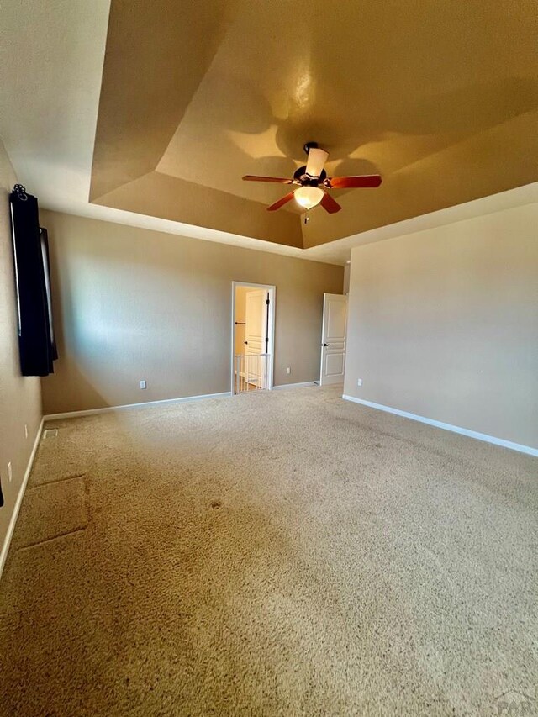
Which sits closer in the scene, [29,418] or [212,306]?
[29,418]

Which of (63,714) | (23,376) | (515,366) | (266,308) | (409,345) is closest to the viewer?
(63,714)

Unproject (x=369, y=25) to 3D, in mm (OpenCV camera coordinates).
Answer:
(601, -1991, 1733)

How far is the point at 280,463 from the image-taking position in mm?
2900

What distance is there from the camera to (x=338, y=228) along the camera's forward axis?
4.48 m

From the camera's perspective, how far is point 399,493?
241 centimetres

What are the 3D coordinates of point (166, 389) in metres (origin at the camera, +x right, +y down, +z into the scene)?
(-1.71, 0.52, 4.82)

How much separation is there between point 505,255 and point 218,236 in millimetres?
3867

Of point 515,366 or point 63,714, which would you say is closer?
point 63,714

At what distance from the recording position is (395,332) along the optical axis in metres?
4.62

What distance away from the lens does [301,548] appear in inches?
71.1

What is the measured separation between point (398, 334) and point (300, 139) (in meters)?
3.03

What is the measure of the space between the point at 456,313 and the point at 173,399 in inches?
175

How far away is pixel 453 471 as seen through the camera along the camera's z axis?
2.82m

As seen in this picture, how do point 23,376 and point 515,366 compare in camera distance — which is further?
point 515,366

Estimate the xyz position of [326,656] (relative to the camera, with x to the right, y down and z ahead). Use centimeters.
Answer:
(24, 125, 122)

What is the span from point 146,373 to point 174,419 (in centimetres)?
99

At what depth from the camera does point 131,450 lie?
123 inches

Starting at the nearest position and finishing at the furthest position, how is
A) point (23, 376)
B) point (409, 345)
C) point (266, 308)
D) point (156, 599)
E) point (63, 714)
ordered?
point (63, 714), point (156, 599), point (23, 376), point (409, 345), point (266, 308)

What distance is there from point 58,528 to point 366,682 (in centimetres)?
197

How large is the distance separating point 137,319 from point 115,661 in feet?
13.1

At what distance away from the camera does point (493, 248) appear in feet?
11.4

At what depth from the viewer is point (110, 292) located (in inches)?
166
